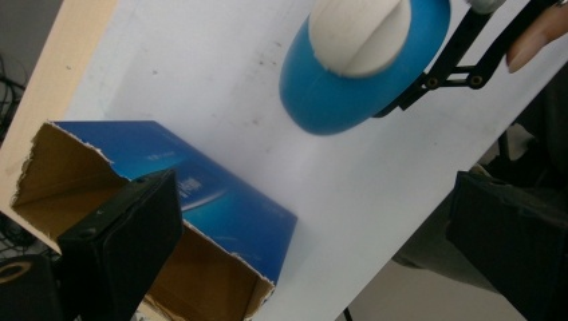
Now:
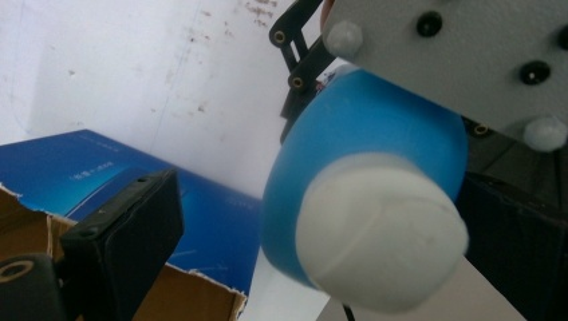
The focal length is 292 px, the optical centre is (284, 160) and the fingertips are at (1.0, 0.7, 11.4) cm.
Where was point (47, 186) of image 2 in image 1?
[130, 160]
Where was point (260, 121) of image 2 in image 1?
[302, 141]
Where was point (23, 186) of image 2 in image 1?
[113, 156]
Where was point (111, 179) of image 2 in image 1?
[173, 166]
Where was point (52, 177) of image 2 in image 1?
[133, 153]
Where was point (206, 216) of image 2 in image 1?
[246, 214]
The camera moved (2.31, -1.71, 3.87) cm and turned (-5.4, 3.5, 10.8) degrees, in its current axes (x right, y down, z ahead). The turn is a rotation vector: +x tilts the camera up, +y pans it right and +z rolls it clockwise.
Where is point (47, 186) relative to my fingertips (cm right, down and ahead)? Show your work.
In image 1: (130, 160)
Lens distortion: small
Without the rotation = (130, 160) rotated by (5.4, -3.5, -10.8) degrees = (107, 164)
Parallax in x = 107 − 47 = 60 px
Pixels from centre = 107 − 284 = -177 px
Depth = (focal length × move right − pixels from centre × move ahead) / parallax = (292 × 2.31 − (-177) × 3.87) / 60 = (674.52 − (-684.99)) / 60 = 1359.51 / 60 = 22.7 cm
Right of the camera ≈ -18.6 cm
Down from the camera ≈ 2.0 cm
Offset = (right, down, depth) − fingertips = (-18.6, 2.0, 22.7) − (1.0, 0.7, 11.4) = (-19.6, 1.3, 11.3) cm
If I closed now, would that point be between the fingertips? no
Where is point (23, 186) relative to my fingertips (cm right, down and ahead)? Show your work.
In image 1: (113, 156)
Lens distortion: small
Without the rotation = (113, 156) rotated by (5.4, -3.5, -10.8) degrees = (88, 163)
Parallax in x = 88 − 23 = 65 px
Pixels from centre = 88 − 284 = -196 px
Depth = (focal length × move right − pixels from centre × move ahead) / parallax = (292 × 2.31 − (-196) × 3.87) / 65 = (674.52 − (-758.52)) / 65 = 1433.04 / 65 = 22.0 cm
Right of the camera ≈ -19.9 cm
Down from the camera ≈ 2.0 cm
Offset = (right, down, depth) − fingertips = (-19.9, 2.0, 22.0) − (1.0, 0.7, 11.4) = (-20.9, 1.3, 10.6) cm
If I closed now, would that point be between the fingertips? no
